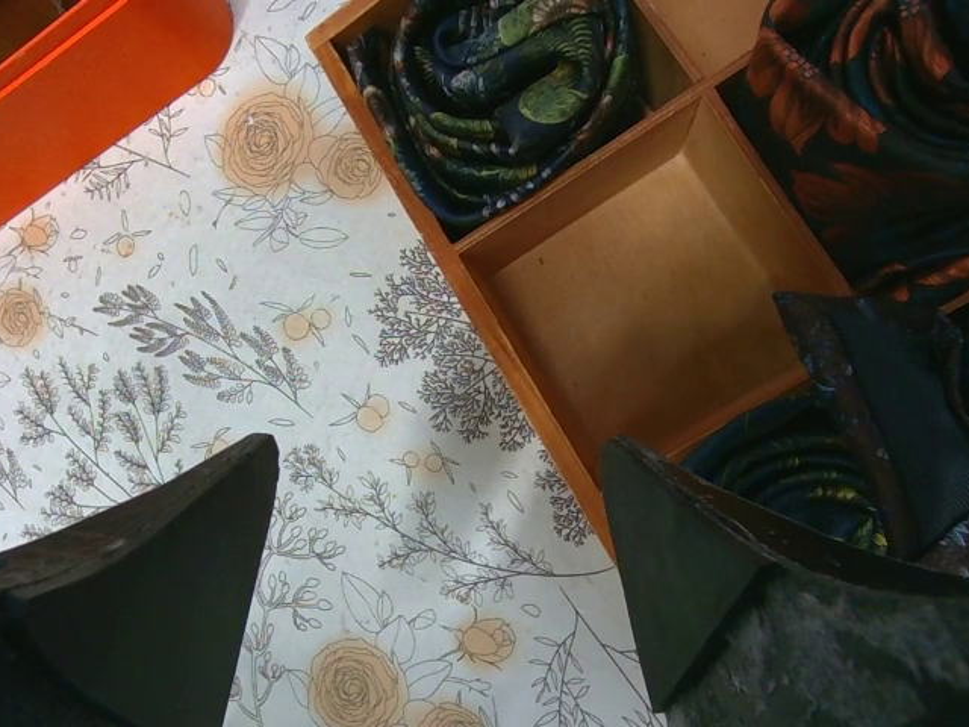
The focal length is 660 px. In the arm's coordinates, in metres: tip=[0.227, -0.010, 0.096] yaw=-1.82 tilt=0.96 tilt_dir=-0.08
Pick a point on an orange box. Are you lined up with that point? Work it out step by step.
Orange box: at (115, 59)
Where the gripper would land if it went straight down: (501, 435)
Error right in the image ≈ -0.138 m
Error up in the image ≈ 0.142 m
Image right, in the arm's axes = (cos(yaw), sin(yaw)) = (cos(-1.82), sin(-1.82)) = (-0.247, -0.969)
Image up, in the arm's axes = (-sin(yaw), cos(yaw)) = (0.969, -0.247)
Move = error right × image right + error up × image up = -0.138 × (-0.247, -0.969) + 0.142 × (0.969, -0.247) = (0.172, 0.099) m
Target = tip + move = (0.227, -0.010) + (0.172, 0.099) = (0.399, 0.089) m
Length of the move = √(0.172² + 0.099²) = 0.198 m
Lined up (within 0.02 m)? 0.198 ≥ 0.02, so no
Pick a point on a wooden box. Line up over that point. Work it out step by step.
Wooden box: at (615, 280)
Where the gripper would land if it went straight down: (501, 435)
Error right in the image ≈ 0.042 m
Error up in the image ≈ 0.054 m
Image right, in the arm's axes = (cos(yaw), sin(yaw)) = (cos(-1.82), sin(-1.82)) = (-0.247, -0.969)
Image up, in the arm's axes = (-sin(yaw), cos(yaw)) = (0.969, -0.247)
Move = error right × image right + error up × image up = 0.042 × (-0.247, -0.969) + 0.054 × (0.969, -0.247) = (0.042, -0.054) m
Target = tip + move = (0.227, -0.010) + (0.042, -0.054) = (0.269, -0.064) m
Length of the move = √(0.042² + (-0.054)²) = 0.068 m
Lined up before the move (within 0.02 m)? 0.068 ≥ 0.02, so no
